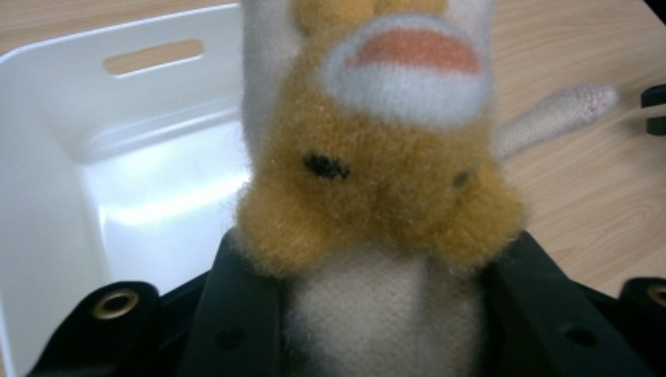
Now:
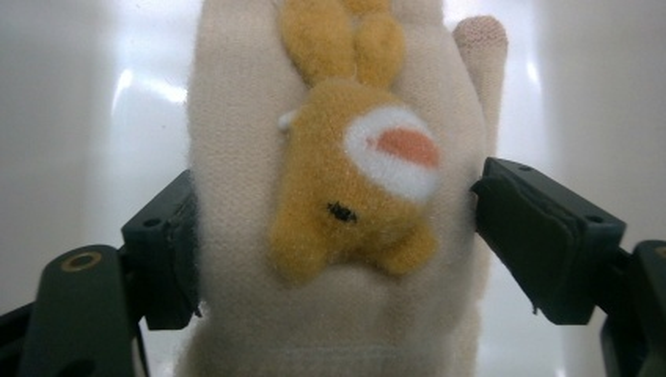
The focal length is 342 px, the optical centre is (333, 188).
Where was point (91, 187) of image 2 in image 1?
[99, 271]
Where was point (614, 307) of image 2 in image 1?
on the gripper
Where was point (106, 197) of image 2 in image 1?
[107, 272]
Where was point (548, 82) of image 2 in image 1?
hidden
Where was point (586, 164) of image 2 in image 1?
hidden
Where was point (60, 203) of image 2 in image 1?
[87, 283]
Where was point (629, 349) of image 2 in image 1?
on the gripper
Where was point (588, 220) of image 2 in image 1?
on the gripper
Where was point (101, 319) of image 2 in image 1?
on the gripper
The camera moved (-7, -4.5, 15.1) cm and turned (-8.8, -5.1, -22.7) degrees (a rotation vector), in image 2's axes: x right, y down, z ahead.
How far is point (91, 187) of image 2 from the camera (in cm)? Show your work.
Same point in image 1: (99, 271)
Lens distortion: small
Without the rotation = (99, 271) rotated by (8.8, 5.1, 22.7) degrees = (139, 131)
Shift in y = 131 - 187 = -56 px
Pixels from centre = 131 - 188 = -57 px
Depth = (focal length * move down - pixels from centre * move ahead) / shift = (342 * (-4.5) - (-57) * 15.1) / (-56) = (-1539 - (-860.7)) / (-56) = -678.3 / (-56) = 12.1 cm
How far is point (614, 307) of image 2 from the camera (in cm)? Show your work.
Same point in image 1: it moves with the camera, so can't triangulate
Depth: about 6.7 cm
